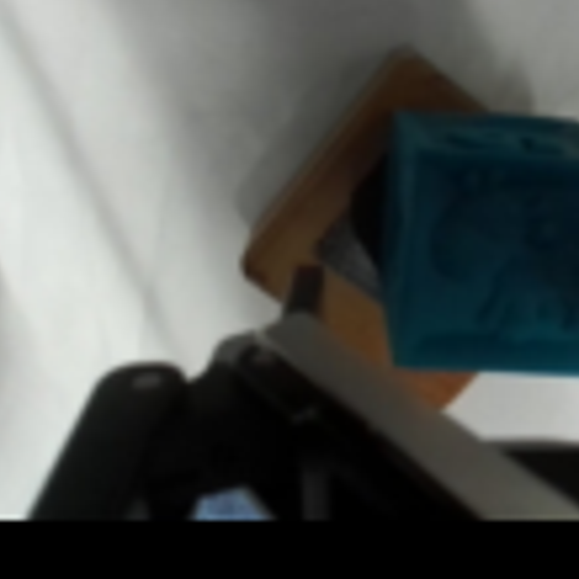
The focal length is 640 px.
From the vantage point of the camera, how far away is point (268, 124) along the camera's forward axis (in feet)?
0.733

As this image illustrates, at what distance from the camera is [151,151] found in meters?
0.231

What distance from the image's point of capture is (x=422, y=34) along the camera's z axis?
8.10 inches

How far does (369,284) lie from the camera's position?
208 millimetres

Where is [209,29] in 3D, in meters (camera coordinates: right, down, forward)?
(-0.027, -0.088, 0.211)

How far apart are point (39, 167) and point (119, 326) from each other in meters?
0.067

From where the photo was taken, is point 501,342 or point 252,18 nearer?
point 501,342

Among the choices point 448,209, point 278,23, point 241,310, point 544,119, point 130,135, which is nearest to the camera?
point 448,209

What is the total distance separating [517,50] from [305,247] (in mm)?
100

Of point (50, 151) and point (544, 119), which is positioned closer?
point (544, 119)

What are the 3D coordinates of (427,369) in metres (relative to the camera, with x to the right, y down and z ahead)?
(0.034, 0.019, 0.157)

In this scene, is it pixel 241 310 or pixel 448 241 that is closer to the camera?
pixel 448 241

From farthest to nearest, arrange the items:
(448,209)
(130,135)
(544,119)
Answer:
(130,135) > (544,119) > (448,209)

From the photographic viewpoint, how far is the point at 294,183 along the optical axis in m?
0.216

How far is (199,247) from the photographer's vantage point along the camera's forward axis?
0.245 meters

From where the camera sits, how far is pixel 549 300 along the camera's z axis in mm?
147

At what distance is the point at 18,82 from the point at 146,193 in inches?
2.21

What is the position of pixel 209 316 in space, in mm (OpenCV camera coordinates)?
(-30, 9, 256)

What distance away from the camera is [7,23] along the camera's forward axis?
0.708 feet

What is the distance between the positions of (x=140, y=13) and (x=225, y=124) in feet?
0.150

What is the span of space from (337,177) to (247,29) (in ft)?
0.205

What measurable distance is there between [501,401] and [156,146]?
6.63 inches

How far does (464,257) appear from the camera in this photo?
145 millimetres
